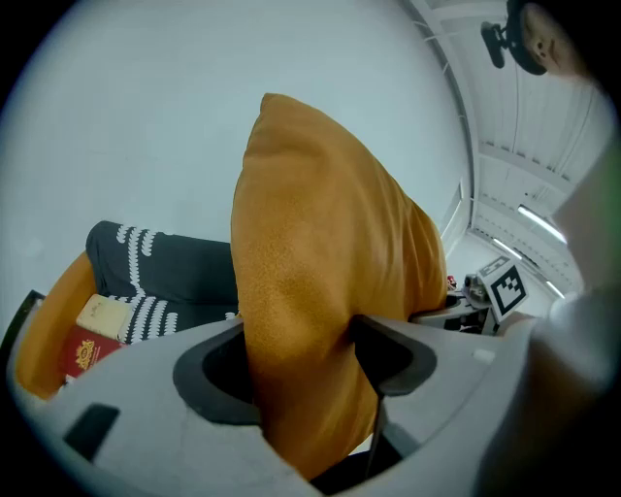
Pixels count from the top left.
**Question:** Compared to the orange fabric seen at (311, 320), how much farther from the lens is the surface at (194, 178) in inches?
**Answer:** Approximately 15.0 inches.

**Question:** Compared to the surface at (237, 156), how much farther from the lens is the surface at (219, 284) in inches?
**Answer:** Approximately 4.3 inches.

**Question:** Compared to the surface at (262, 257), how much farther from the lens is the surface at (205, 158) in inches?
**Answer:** Approximately 14.6 inches.

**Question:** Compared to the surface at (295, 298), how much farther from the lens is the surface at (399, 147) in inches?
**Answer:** Approximately 24.4 inches.

